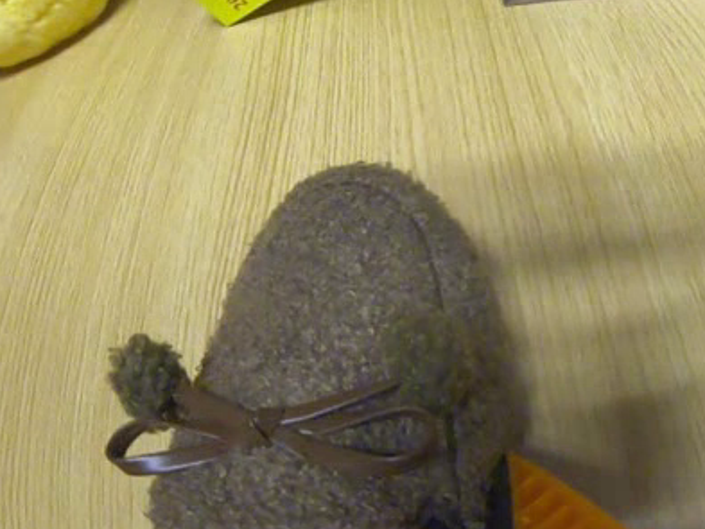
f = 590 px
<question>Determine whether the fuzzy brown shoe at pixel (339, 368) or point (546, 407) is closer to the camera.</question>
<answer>The fuzzy brown shoe at pixel (339, 368).</answer>
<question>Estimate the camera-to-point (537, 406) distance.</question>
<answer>Approx. 170 millimeters.</answer>
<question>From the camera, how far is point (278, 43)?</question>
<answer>Approx. 312 millimeters.</answer>
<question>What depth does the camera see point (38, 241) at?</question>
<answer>Approx. 289 millimeters.</answer>
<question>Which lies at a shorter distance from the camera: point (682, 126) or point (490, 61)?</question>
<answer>Point (682, 126).</answer>
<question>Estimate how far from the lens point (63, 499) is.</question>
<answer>Approx. 207 millimeters.</answer>
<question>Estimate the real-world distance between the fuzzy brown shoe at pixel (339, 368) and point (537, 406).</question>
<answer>Approx. 72 millimeters.</answer>
